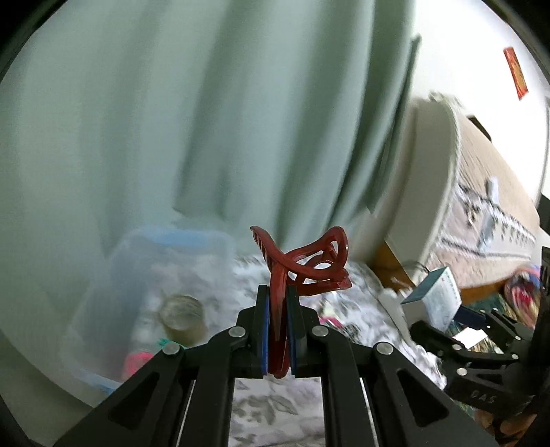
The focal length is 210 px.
Operator: closer one? the container at x=165, y=274 / the spot at pixel x=230, y=56
Robot: The spot at pixel x=230, y=56.
Operator: How far away from the viewer does the spot at pixel x=279, y=259 sit? Spell it out.
Robot: Thirteen centimetres.
Operator: Is it the spot at pixel x=445, y=194 or the spot at pixel x=389, y=266 that's farther from the camera?
Robot: The spot at pixel x=389, y=266.
Operator: Work out how far the spot at pixel x=208, y=62 is from the camera's viewpoint. Spell it out.
Robot: Twenty-nine centimetres.
Operator: Tell me how far into the scene the spot at pixel x=184, y=171 sits, measured from the camera. Spell it out.
Robot: Forty-three centimetres.
Operator: Can you tell how far the spot at pixel x=225, y=185 is from the camera? Spell it out.
Robot: Forty-six centimetres.
